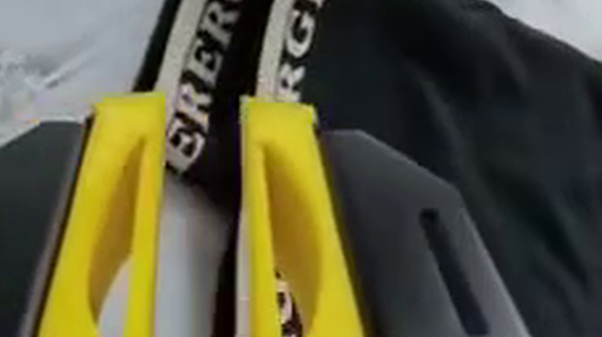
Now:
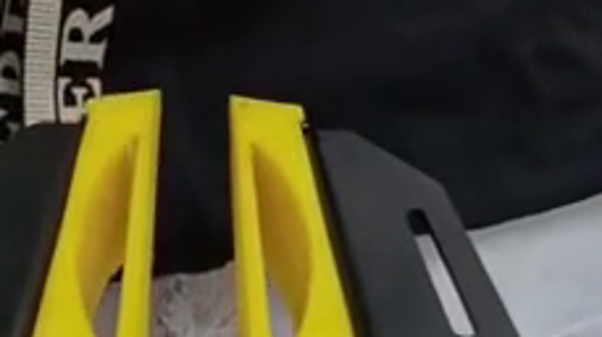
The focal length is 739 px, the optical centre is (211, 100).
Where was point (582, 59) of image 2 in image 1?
[571, 208]
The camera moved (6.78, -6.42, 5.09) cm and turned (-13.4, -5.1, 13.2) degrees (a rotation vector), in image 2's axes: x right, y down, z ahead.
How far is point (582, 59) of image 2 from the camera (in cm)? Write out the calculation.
Same point in image 1: (571, 208)
Lens distortion: too large to triangulate
Depth ≈ 33.9 cm
